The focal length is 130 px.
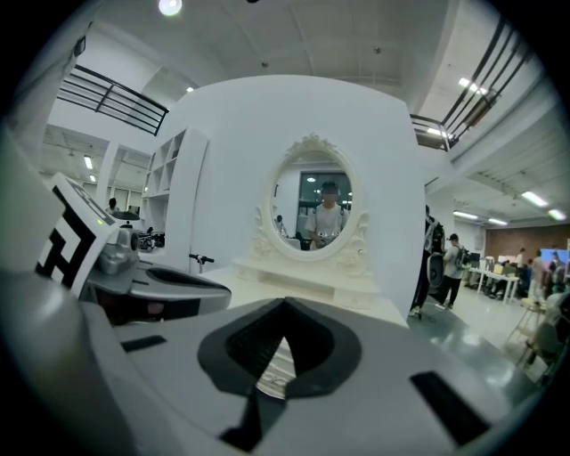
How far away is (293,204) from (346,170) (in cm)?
33.5

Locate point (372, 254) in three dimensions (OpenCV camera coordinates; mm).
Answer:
(421, 119, 589)

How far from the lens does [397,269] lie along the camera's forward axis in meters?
0.546

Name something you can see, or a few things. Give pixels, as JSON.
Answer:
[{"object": "mirror", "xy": [320, 200]}]

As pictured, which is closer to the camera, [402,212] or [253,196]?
[402,212]

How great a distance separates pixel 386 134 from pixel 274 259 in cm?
97.6

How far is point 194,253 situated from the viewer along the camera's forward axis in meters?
1.044

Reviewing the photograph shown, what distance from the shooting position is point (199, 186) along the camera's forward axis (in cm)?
106.7

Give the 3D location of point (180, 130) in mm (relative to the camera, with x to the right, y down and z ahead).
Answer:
(-1018, -953, 903)

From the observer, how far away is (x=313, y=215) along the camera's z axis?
0.710 metres

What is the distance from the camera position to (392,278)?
21.70 inches

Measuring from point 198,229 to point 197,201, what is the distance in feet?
0.827

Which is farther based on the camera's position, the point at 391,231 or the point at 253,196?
the point at 253,196

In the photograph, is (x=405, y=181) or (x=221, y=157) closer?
(x=405, y=181)

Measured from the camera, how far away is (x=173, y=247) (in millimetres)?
915

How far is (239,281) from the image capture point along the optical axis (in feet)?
2.105

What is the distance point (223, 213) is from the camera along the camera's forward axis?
3.072ft

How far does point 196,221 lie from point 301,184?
3.128 ft
